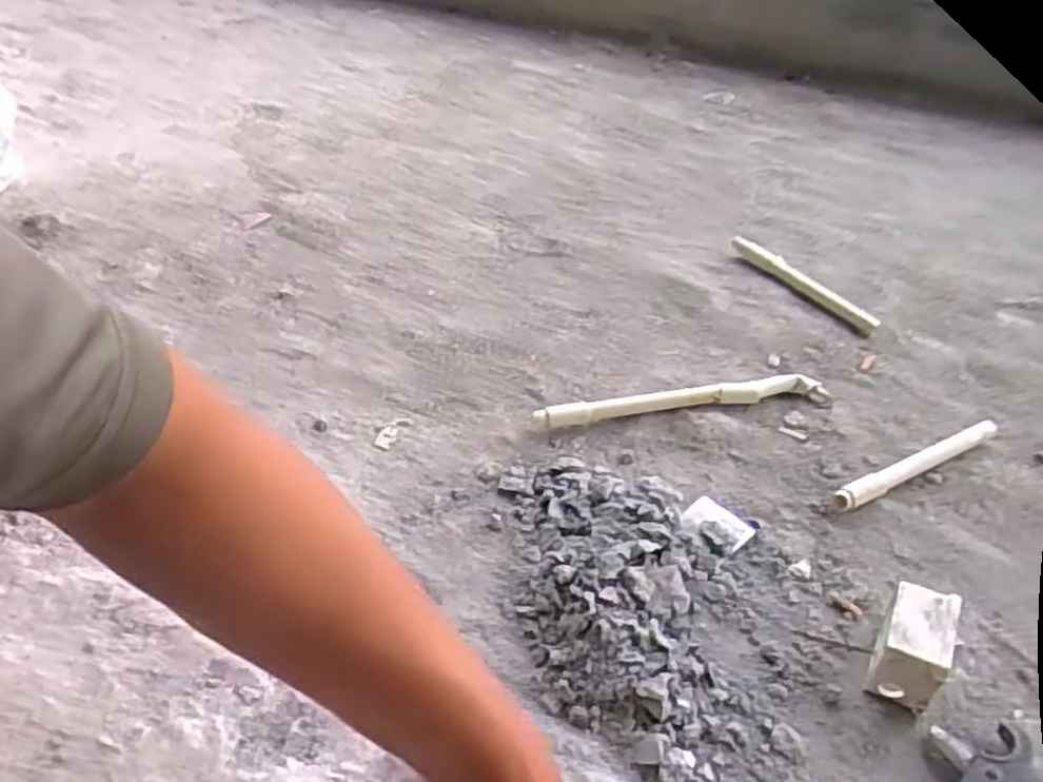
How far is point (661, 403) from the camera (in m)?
0.921
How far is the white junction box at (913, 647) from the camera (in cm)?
68.6
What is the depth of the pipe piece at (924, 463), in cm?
87.1
